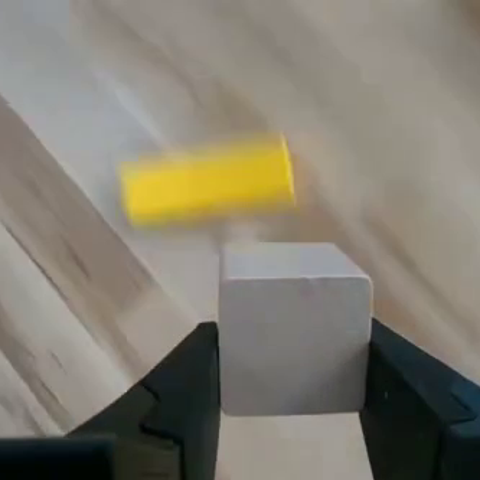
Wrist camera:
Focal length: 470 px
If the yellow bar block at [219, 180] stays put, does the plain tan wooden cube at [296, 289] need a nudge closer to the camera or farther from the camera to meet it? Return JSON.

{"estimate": "farther"}

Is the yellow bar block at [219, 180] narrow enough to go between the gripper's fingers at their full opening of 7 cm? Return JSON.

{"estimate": true}

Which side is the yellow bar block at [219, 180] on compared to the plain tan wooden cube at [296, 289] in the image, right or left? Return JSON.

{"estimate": "left"}

